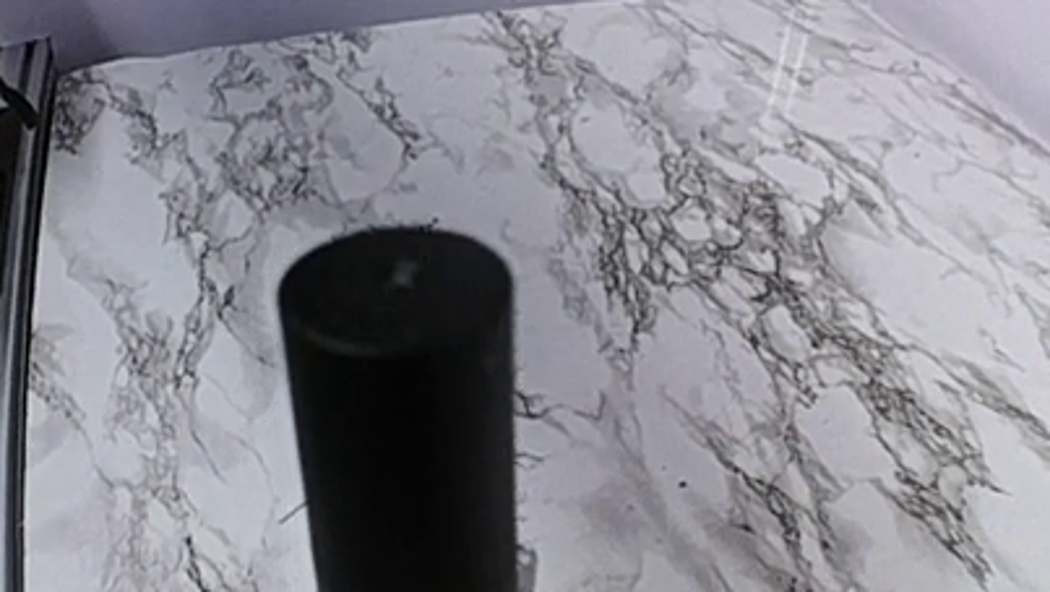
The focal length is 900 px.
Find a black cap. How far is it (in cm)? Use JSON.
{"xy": [397, 311], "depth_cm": 5.0}
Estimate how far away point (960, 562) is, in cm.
32.3
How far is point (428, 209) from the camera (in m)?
0.509
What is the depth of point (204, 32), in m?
0.716
